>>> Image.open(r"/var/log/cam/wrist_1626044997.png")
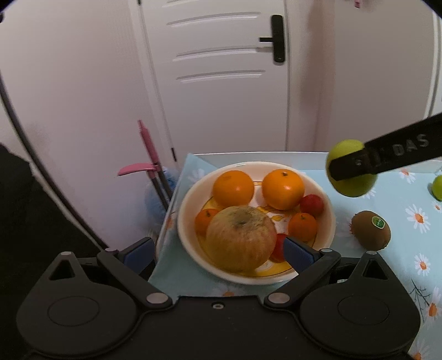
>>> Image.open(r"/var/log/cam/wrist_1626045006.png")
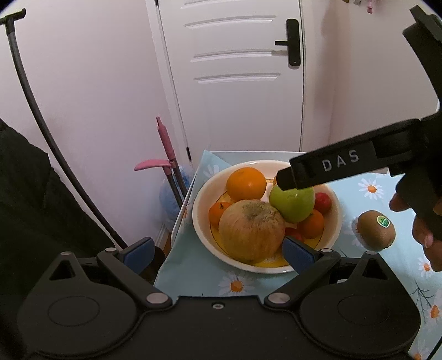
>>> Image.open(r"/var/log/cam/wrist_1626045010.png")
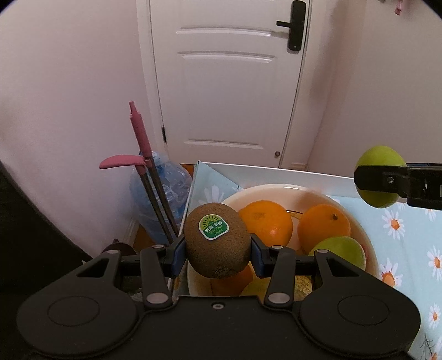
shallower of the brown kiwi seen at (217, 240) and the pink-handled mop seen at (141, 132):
The brown kiwi.
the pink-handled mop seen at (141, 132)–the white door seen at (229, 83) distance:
82.8 cm.
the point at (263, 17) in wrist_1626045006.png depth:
77.8 cm.
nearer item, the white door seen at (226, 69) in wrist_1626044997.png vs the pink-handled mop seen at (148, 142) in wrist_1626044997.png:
The pink-handled mop.
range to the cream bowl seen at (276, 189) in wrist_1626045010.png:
24.2 cm.
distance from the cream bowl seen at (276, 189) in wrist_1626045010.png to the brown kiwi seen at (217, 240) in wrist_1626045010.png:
14.1 cm.
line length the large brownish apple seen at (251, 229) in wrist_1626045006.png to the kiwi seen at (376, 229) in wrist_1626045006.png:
17.7 cm.
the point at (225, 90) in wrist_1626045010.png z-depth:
102.6 cm.
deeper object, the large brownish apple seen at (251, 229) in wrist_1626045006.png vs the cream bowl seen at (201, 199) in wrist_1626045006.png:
The cream bowl.
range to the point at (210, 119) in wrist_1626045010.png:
117.2 cm.
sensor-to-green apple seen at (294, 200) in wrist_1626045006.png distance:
21.9 cm.
